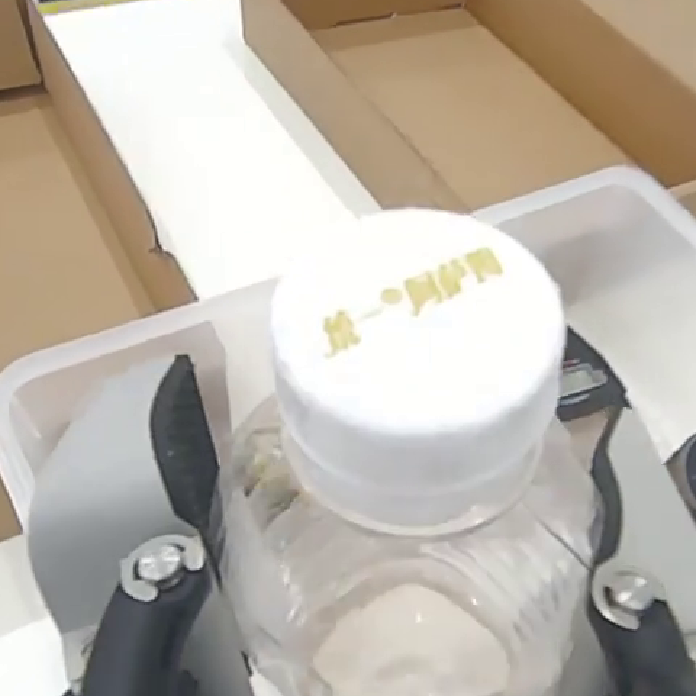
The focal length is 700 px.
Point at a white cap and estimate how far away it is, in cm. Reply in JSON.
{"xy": [421, 341], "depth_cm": 8.1}
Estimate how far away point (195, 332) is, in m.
0.247
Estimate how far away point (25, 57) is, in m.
0.417
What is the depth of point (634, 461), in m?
0.115
